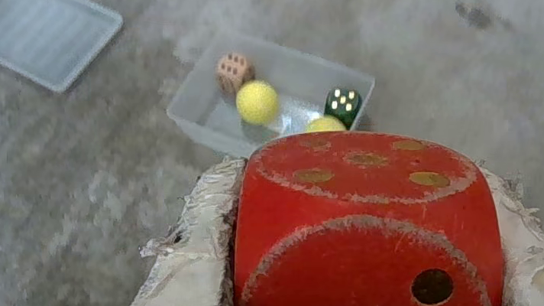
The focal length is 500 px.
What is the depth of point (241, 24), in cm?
87.5
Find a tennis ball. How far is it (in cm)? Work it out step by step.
Location: (258, 106)
Opposite edges: (257, 80), (257, 124)
Span in pixels = 124 − 80 = 44 px
Physical span ≈ 6.7 cm
Distance from the camera = focal length × physical span / span in pixels = 500 × 6.7 / 44 = 76.1 cm
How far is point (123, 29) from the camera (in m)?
0.89
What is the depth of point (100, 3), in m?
0.92
